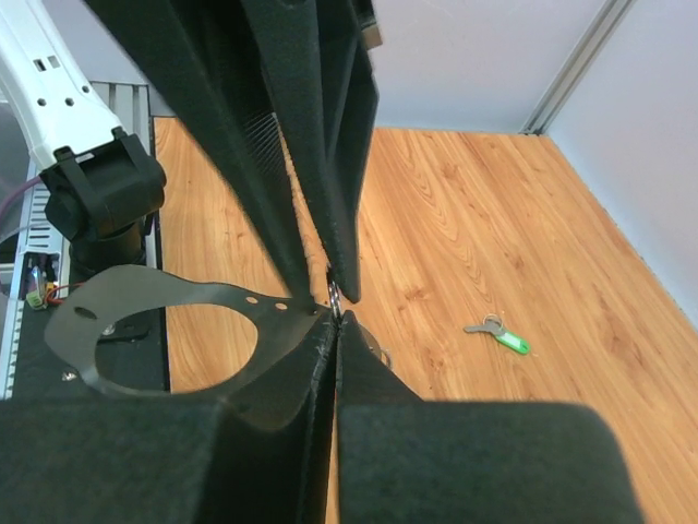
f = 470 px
In this picture, how far from the camera is pixel (182, 99)? It's 4.4in away.
Quick one: depth of pixel (63, 226)? 15.6in from the camera.
What's the z-distance of pixel (177, 437) from the camera? Its depth is about 1.3in.
From where the camera is, is pixel (295, 54) the more distant one compared to pixel (540, 250)? no
Range to pixel (502, 308)? About 23.4in.
